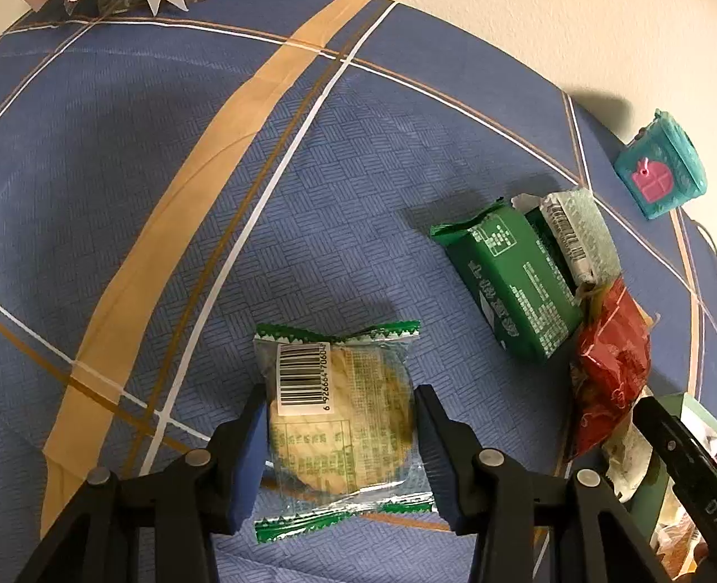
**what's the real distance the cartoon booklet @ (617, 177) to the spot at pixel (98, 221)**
I don't see any cartoon booklet in this image.

